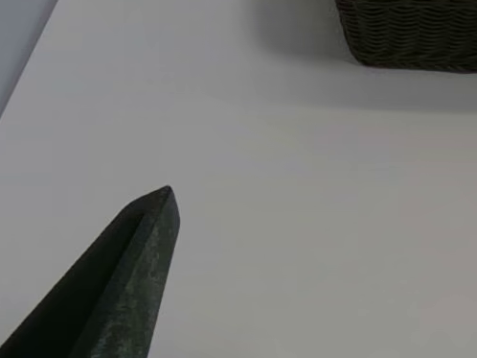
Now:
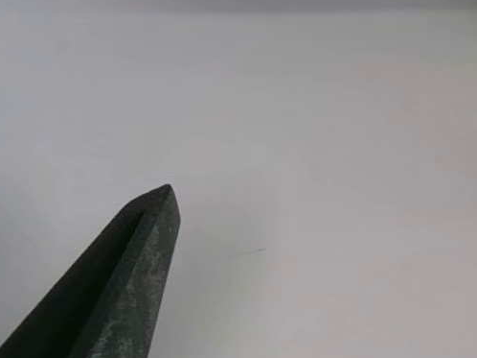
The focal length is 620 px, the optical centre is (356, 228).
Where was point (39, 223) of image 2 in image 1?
[245, 216]
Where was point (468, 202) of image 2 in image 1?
out of view
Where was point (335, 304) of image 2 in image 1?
[440, 284]
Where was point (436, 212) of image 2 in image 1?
out of view
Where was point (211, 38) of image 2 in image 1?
[360, 122]
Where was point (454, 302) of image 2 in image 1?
out of view
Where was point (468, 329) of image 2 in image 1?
out of view
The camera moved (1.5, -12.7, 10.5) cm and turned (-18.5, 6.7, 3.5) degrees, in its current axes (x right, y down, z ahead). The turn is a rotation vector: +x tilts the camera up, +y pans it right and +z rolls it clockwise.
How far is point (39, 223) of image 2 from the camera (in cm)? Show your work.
In image 1: (245, 216)
Lens distortion: small
With the camera's turn undone = (245, 216) rotated by (18.5, -6.7, -3.5) degrees = (151, 14)
Disparity in y = 14 − 223 = -209 px
Pixels from centre = 14 − 228 = -214 px
Depth = (focal length × move down − pixels from centre × move ahead) ÷ disparity = (620 × (-12.7) − (-214) × 10.5) ÷ (-209) = (-7874 − (-2247)) ÷ (-209) = -5627 ÷ (-209) = 26.9 cm
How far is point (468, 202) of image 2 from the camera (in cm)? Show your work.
In image 1: out of view, so can't triangulate
Estimated depth ≈ 30.3 cm
